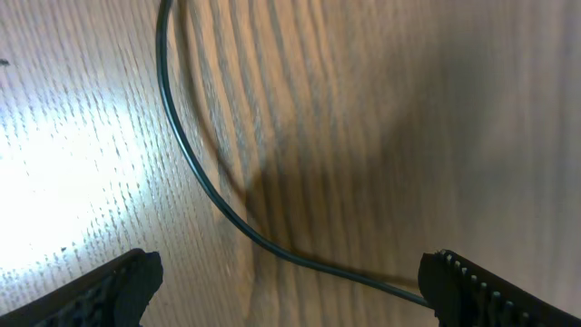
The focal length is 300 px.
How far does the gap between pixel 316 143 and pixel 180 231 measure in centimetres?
8.9

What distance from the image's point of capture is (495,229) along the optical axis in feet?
0.639

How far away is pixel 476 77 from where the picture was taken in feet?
0.585

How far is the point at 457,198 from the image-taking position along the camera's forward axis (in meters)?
0.187

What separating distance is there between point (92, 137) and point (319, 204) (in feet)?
0.406

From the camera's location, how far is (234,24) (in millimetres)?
151

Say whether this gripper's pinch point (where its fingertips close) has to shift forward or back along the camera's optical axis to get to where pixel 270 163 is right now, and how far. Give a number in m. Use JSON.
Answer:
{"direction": "forward", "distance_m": 0.068}

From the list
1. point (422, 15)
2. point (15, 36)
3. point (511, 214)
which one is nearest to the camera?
point (15, 36)

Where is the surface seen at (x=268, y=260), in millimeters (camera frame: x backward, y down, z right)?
(-171, 56, -14)

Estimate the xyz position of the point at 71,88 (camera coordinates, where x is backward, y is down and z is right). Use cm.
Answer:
(-14.2, -3.7, -10.8)

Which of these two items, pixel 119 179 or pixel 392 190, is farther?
pixel 392 190

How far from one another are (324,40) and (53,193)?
0.160 meters

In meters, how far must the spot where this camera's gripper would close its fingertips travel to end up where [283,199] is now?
0.074

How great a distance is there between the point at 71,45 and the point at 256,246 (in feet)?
0.451

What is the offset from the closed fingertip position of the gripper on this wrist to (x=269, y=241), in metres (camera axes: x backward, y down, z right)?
(-0.068, 0.009, -0.012)

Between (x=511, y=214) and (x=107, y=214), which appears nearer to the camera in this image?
(x=107, y=214)

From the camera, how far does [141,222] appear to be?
0.510ft

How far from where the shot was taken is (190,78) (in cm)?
15.1

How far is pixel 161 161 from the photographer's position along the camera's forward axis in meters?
0.153

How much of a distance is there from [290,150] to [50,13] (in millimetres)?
132

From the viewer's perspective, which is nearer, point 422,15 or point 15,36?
point 15,36

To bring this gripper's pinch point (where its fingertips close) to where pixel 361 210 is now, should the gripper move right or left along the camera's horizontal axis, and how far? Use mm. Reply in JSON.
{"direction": "right", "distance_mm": 42}

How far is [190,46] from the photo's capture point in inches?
5.87

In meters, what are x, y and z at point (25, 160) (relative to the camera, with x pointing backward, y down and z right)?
(-0.142, -0.002, -0.130)

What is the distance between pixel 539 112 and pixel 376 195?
12.3cm

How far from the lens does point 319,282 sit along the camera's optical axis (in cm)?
17.8

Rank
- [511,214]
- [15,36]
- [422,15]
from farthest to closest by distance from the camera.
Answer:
1. [511,214]
2. [422,15]
3. [15,36]
